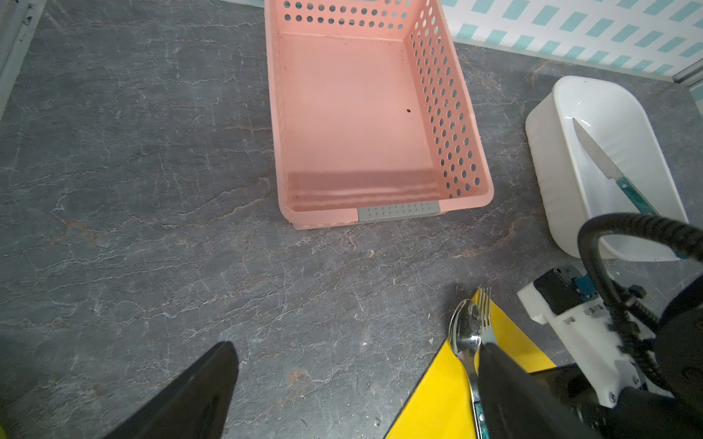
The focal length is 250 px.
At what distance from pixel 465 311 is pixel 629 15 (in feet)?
1.912

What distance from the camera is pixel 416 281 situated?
303mm

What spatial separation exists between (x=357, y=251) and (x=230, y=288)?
0.458 ft

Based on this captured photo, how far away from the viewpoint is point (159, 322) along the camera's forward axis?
246mm

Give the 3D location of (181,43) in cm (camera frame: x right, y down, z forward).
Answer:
(-21.7, -21.2, 32.3)

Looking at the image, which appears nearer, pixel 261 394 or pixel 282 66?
pixel 261 394

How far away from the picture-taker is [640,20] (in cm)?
43.6

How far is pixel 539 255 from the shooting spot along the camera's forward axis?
13.58 inches

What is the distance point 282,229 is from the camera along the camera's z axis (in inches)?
11.39

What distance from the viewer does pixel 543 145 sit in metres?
0.360

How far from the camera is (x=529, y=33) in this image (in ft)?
1.493

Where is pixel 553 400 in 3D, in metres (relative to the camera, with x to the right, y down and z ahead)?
(0.055, 0.046, 0.069)

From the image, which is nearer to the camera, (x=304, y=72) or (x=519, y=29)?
(x=304, y=72)

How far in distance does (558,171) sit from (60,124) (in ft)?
1.942

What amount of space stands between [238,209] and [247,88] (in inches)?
5.98

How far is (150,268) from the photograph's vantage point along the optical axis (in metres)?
0.257

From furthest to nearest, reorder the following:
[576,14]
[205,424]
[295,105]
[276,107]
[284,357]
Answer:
1. [576,14]
2. [295,105]
3. [284,357]
4. [276,107]
5. [205,424]
